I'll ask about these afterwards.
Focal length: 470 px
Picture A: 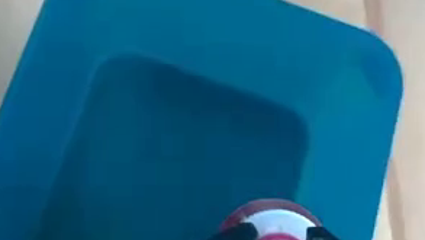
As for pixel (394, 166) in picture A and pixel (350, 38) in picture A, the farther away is pixel (394, 166) in picture A.
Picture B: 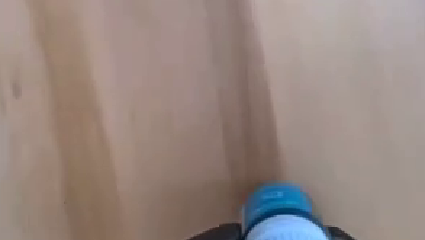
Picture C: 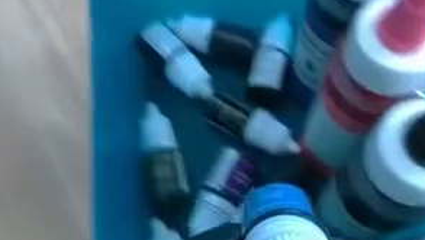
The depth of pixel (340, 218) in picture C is 16 centimetres.
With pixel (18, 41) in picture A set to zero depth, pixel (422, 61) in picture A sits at 3 centimetres.
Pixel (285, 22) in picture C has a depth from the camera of 24 centimetres.
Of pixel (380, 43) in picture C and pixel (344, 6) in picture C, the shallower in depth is pixel (380, 43) in picture C.
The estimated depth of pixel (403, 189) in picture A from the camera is 23 centimetres.
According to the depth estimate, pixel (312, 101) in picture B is 11 centimetres from the camera.
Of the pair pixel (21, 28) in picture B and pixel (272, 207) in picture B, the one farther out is pixel (21, 28) in picture B.
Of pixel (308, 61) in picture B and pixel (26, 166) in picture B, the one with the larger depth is pixel (26, 166) in picture B.
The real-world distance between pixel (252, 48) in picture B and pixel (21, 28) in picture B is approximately 6 centimetres.
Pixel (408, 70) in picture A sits 25 centimetres from the camera.
